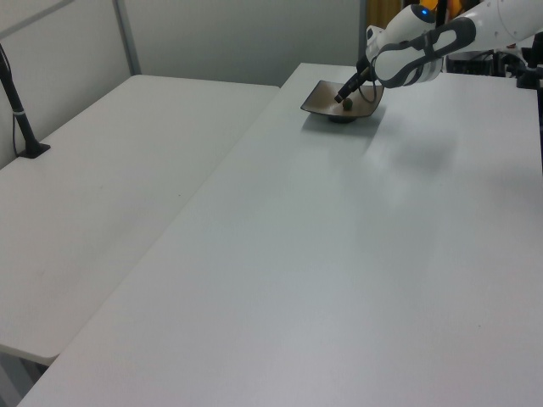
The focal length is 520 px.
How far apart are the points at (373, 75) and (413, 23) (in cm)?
19.2
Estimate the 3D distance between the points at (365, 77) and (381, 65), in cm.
18.9
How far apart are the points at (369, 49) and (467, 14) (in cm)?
31.4
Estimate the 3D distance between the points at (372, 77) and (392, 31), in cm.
15.2
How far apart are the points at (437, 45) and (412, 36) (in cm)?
15.1
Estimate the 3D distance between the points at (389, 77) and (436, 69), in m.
0.139
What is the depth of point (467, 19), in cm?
106.9
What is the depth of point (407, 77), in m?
1.210
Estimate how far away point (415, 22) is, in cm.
122.4
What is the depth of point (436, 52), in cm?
112.1
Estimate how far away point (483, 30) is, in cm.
106.1
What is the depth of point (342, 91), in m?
1.456
